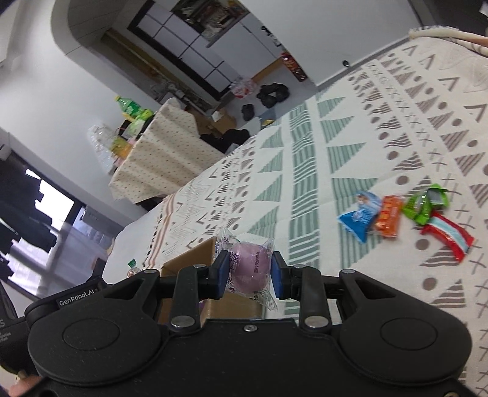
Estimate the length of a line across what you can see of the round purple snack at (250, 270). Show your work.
Actual size ≈ 3.0 cm
Opposite edges: (250, 243), (251, 293)
Size in the image = √((251 - 250)² + (293 - 243)²) = 50 px
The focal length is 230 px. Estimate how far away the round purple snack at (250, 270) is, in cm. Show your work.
Distance = focal length · actual size / size in the image = 230 · 3.0 / 50 = 13.8 cm
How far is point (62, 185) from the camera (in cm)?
143.0
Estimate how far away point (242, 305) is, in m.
0.272
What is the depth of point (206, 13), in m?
2.129
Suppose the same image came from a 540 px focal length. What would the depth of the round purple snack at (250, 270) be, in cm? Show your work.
Distance = focal length · actual size / size in the image = 540 · 3.0 / 50 = 32.4 cm
